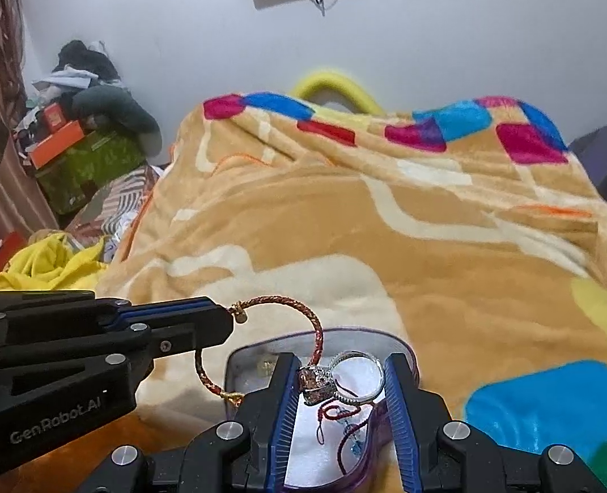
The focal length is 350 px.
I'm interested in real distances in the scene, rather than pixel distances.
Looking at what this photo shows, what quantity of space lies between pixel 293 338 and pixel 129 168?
1745 mm

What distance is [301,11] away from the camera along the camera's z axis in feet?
3.67

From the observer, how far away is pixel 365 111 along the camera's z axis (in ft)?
4.20

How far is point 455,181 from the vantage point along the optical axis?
479 millimetres

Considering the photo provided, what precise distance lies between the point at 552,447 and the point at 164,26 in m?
1.75

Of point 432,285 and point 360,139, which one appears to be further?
point 360,139

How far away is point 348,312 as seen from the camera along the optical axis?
23.5 cm

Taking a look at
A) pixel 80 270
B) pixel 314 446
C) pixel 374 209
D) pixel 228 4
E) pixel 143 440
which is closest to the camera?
pixel 314 446

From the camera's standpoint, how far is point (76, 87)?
4.246 feet

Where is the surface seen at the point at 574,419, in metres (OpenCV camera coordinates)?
(0.141, 0.088, 0.125)

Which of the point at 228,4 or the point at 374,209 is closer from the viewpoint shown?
the point at 374,209

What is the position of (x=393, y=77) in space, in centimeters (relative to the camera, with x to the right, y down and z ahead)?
(32.3, -64.9, 119.4)

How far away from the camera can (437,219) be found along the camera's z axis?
279mm

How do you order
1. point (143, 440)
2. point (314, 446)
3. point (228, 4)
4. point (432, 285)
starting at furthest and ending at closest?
point (228, 4) > point (432, 285) > point (143, 440) > point (314, 446)

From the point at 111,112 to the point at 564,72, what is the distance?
1.93 m

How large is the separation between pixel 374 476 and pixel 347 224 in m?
0.20

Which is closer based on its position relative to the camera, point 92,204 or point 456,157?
point 456,157

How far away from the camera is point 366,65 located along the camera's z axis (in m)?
1.19

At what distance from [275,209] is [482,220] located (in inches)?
7.41

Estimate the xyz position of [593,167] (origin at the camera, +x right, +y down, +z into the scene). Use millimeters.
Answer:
(997, -310, 891)

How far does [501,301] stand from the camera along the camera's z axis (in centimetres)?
20.3

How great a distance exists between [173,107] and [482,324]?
1.70 m

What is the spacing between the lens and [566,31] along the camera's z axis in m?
0.82
